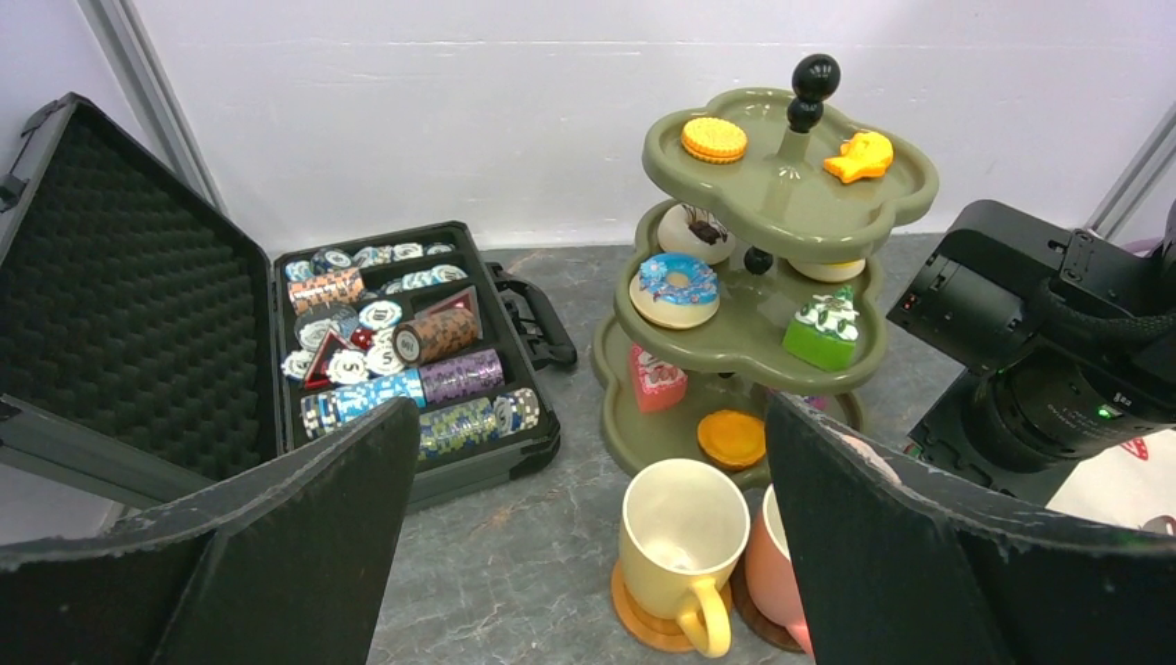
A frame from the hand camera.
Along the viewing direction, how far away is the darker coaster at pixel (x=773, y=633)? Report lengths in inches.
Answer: 16.6 inches
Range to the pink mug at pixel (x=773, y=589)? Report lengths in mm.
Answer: 391 millimetres
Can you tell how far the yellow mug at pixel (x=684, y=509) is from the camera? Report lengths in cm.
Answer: 42.3 centimetres
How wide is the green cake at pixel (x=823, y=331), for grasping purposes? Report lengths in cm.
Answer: 4.4 centimetres
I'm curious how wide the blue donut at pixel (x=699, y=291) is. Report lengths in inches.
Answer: 2.4 inches
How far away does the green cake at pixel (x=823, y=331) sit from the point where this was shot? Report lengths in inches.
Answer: 16.8 inches
